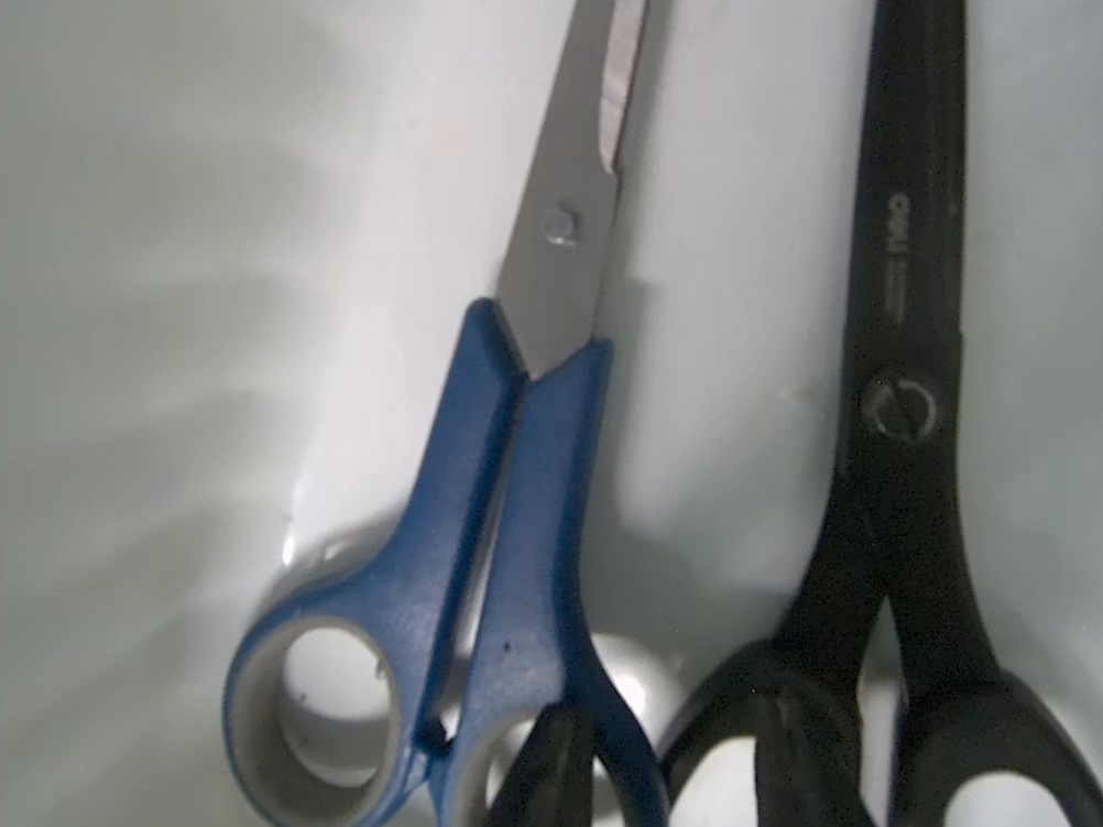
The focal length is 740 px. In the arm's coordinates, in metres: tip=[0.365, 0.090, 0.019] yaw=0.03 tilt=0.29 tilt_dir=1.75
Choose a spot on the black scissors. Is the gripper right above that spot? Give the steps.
Black scissors: at (976, 725)
Going straight down, the gripper lands at: (662, 730)
Gap right in the picture ≈ 0.042 m
Gap up in the picture ≈ -0.001 m
Picture right, in the arm's axes = (cos(yaw), sin(yaw)) = (cos(0.03), sin(0.03)) = (1.000, 0.030)
Picture up, in the arm's axes = (-sin(yaw), cos(yaw)) = (-0.030, 1.000)
Move = gap right × picture right + gap up × picture up = 0.042 × (1.000, 0.030) + (-0.001) × (-0.030, 1.000) = (0.042, 0.000) m
Goal = tip + move = (0.365, 0.090) + (0.042, 0.000) = (0.407, 0.090) m
Length of the move = √(0.042² + 0.000²) = 0.042 m
Lined up (within 0.02 m)? 0.042 ≥ 0.02, so no
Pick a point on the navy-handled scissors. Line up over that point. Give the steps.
Navy-handled scissors: at (522, 394)
Going straight down, the gripper lands at: (662, 730)
Gap right in the picture ≈ -0.019 m
Gap up in the picture ≈ 0.039 m
Picture right, in the arm's axes = (cos(yaw), sin(yaw)) = (cos(0.03), sin(0.03)) = (1.000, 0.030)
Picture up, in the arm's axes = (-sin(yaw), cos(yaw)) = (-0.030, 1.000)
Move = gap right × picture right + gap up × picture up = -0.019 × (1.000, 0.030) + 0.039 × (-0.030, 1.000) = (-0.020, 0.038) m
Goal = tip + move = (0.365, 0.090) + (-0.020, 0.038) = (0.345, 0.128) m
Length of the move = √((-0.020)² + 0.038²) = 0.043 m
Lined up before moving (within 0.02 m)? 0.043 ≥ 0.02, so no
